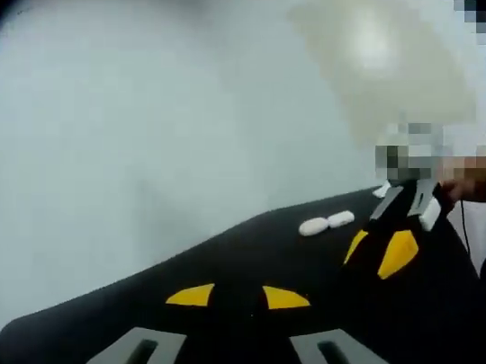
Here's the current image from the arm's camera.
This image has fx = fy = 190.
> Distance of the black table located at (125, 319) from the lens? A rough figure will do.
About 19 cm from the camera.
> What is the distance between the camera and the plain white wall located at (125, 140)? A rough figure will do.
54 cm from the camera.
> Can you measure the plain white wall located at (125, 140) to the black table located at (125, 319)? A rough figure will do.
It's about 53 cm.
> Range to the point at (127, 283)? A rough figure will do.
37 cm, roughly.
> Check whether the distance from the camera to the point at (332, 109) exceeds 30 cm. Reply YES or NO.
YES
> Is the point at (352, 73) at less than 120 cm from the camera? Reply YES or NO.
YES
